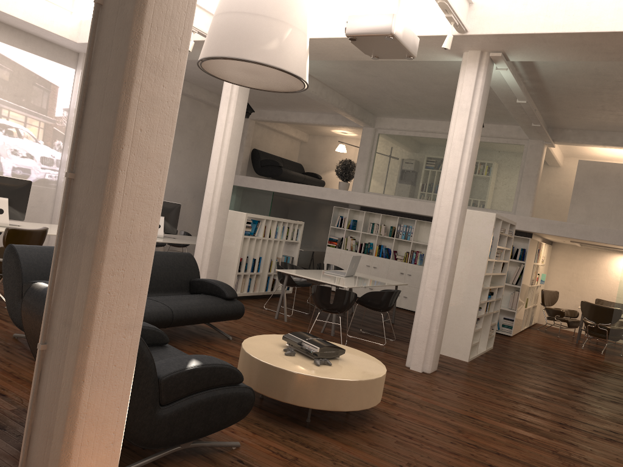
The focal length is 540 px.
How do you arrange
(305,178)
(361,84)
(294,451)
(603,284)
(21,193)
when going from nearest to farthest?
(294,451) → (21,193) → (361,84) → (603,284) → (305,178)

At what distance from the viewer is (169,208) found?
1289 cm

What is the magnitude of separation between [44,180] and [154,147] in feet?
37.5

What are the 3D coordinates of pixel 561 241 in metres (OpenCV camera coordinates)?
(7.24, 0.24, 15.60)

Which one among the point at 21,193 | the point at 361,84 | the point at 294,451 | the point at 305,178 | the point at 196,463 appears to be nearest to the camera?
the point at 196,463

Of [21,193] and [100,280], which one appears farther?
[21,193]

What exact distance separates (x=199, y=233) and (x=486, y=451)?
6.96 m

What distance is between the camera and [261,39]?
6.01 m

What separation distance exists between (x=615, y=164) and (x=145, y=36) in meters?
13.4

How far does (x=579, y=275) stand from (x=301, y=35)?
45.0 ft

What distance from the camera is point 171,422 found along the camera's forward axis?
13.0 ft

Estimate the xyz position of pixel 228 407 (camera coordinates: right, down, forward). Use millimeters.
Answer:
(-672, 1405, 4364)

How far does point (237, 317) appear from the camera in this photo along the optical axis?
830 centimetres

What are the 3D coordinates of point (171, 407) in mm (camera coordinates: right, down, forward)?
(-1029, 1280, 3975)

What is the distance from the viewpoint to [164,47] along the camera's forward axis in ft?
9.61

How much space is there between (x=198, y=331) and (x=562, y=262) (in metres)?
12.8

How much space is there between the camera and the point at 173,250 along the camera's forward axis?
55.6 ft

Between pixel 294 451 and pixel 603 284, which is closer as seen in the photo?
pixel 294 451

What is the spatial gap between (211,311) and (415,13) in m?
5.30

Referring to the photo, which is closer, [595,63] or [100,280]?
[100,280]

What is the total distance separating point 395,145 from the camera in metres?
15.9

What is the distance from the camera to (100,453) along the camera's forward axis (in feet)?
9.92

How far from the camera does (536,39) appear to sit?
7367mm
